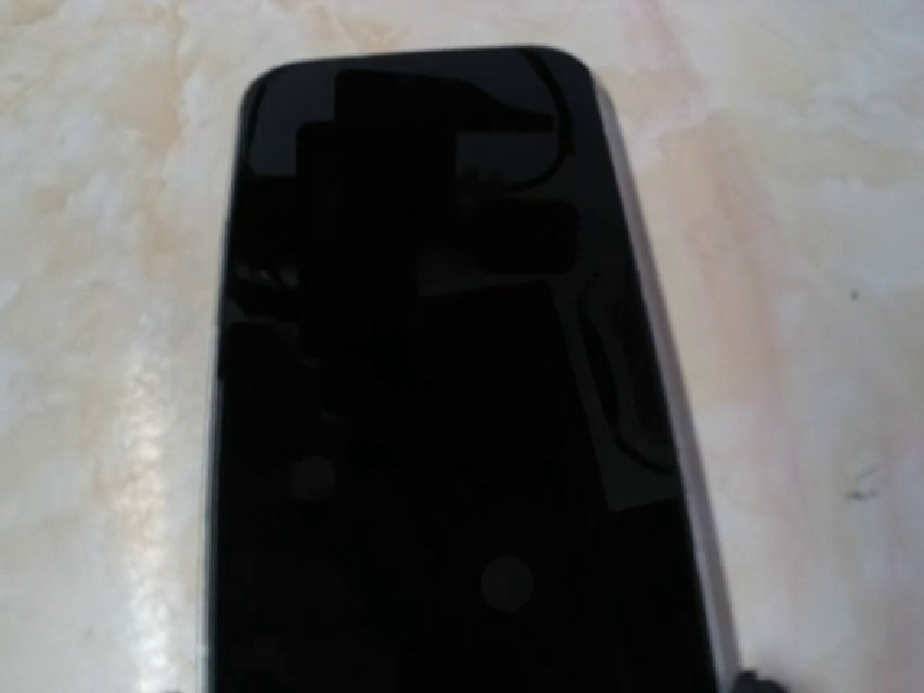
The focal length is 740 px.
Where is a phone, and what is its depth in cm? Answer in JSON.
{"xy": [456, 504], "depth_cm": 10.6}
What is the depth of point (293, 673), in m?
0.097
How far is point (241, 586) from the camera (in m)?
0.104
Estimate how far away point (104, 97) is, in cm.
16.1
